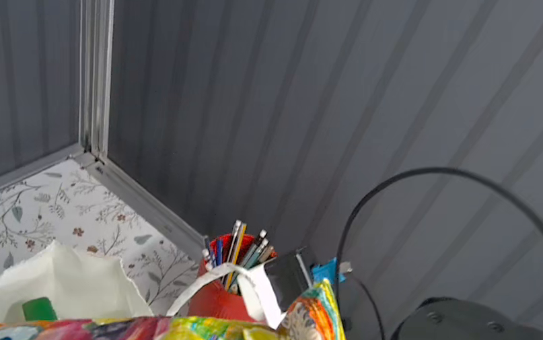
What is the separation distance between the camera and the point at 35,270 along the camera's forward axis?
0.340 meters

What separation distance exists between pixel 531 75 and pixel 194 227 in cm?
56.8

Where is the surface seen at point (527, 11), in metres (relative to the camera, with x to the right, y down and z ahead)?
(0.234, -0.130, 0.455)

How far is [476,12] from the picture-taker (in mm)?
477

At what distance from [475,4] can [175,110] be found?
452mm

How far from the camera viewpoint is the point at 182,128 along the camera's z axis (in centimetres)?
76.2

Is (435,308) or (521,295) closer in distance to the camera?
(435,308)

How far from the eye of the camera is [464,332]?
21.5 centimetres

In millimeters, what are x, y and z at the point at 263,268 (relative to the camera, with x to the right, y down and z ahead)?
(-5, 57, 272)

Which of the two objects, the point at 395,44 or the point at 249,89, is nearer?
the point at 395,44

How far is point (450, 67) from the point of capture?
1.659ft

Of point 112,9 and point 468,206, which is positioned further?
point 112,9

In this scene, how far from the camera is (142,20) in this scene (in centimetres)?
72.3

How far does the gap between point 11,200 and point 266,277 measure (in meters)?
0.598

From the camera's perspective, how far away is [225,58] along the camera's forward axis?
26.00 inches

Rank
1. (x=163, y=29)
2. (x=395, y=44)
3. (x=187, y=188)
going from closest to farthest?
(x=395, y=44), (x=163, y=29), (x=187, y=188)

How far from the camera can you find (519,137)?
49.0cm

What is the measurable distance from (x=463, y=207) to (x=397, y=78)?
16.1 cm

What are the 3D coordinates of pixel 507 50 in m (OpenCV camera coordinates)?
(0.226, -0.103, 0.472)

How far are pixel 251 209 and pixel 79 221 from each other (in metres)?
0.279

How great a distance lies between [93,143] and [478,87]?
679 mm

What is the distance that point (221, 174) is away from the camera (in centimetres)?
75.0

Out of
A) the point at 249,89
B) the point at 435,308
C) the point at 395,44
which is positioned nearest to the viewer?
the point at 435,308
